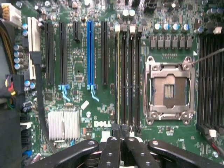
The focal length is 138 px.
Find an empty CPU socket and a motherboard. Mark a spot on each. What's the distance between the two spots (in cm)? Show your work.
Empty CPU socket: at (171, 90), depth ≈ 20.6 cm
Motherboard: at (81, 63), depth ≈ 20.8 cm
Offset across the image ≈ 14.1 cm
Depth offset = 20.8 - 20.6 = 0.2 cm
Straight-line distance = sqrt(offset across the image^2 + depth offset^2) = sqrt(14.1^2 + 0.2^2) = 14.1 cm
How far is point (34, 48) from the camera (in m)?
0.194
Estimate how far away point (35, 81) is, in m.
0.207
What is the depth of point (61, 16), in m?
0.204
